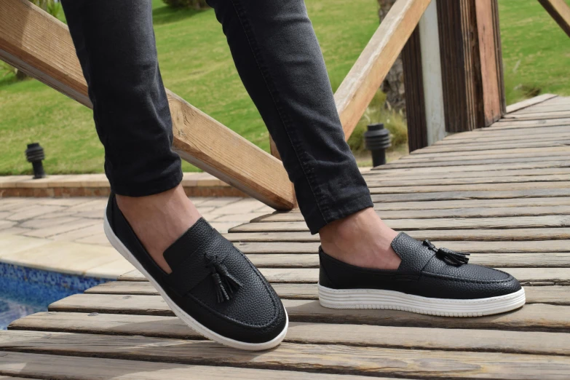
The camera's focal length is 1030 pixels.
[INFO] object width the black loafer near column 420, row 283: 0.10 metres
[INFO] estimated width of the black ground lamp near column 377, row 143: 0.11 metres
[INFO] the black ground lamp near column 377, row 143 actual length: 0.18 metres
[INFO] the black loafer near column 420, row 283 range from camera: 1.43 metres
